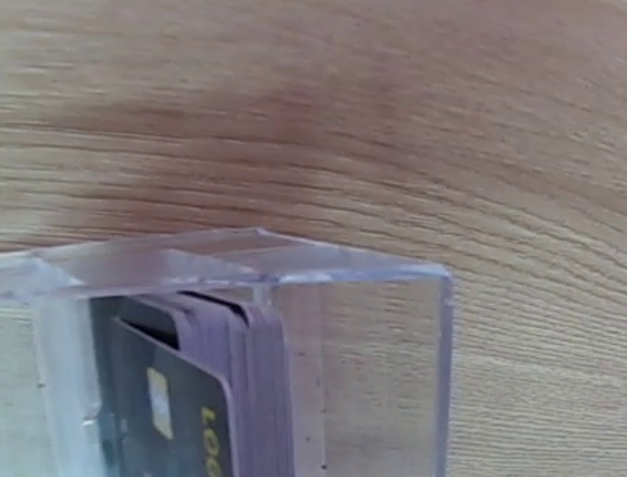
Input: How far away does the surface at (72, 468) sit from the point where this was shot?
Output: 0.163 meters.
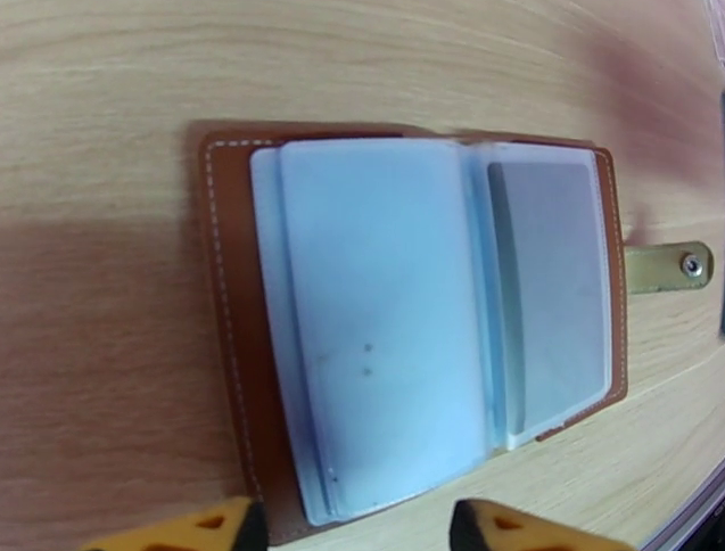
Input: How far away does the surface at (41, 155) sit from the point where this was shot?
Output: 0.092 meters.
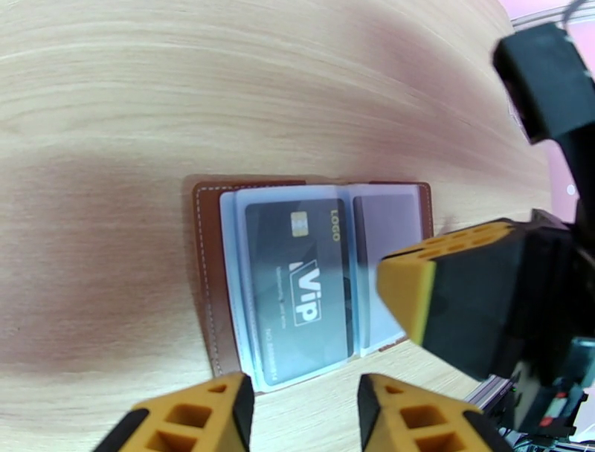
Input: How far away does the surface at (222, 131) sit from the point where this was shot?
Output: 0.137 meters.
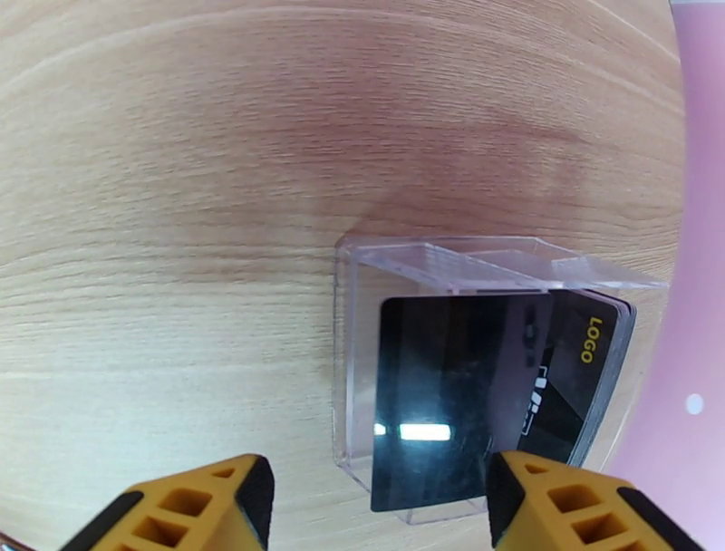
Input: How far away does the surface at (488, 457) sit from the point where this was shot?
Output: 0.124 meters.
